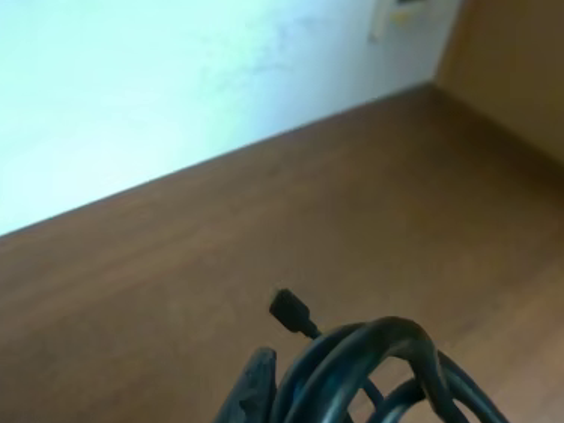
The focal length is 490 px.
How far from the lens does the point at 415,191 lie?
0.746m

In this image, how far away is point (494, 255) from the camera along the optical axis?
2.189 feet

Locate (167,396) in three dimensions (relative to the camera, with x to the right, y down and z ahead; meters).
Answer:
(-0.111, 0.180, 0.481)

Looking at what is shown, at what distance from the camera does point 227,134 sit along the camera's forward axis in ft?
2.401

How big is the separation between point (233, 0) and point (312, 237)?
12.37 inches

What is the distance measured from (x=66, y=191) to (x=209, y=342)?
0.879 feet

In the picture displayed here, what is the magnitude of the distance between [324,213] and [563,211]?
0.388m

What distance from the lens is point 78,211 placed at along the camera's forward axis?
63.5 cm

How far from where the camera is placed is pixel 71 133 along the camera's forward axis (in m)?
0.569

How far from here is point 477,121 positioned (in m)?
0.914

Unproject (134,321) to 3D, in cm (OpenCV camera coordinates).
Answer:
(-15.9, 11.9, 53.4)

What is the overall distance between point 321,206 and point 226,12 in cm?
28.6

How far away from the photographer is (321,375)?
3.12 inches

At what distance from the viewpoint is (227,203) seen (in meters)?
0.679

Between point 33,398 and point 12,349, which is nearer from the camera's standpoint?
point 33,398

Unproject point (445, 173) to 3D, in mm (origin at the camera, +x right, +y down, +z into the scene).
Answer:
(267, -61, 786)

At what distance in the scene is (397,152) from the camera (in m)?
0.812

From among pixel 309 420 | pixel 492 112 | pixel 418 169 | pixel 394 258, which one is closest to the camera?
pixel 309 420

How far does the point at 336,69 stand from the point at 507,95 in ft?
1.140

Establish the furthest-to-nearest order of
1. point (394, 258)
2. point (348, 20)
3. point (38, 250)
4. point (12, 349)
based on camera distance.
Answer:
point (348, 20)
point (394, 258)
point (38, 250)
point (12, 349)

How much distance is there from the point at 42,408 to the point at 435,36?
2.816 feet

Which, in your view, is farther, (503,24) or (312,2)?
(503,24)

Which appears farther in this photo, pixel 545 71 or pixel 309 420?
pixel 545 71
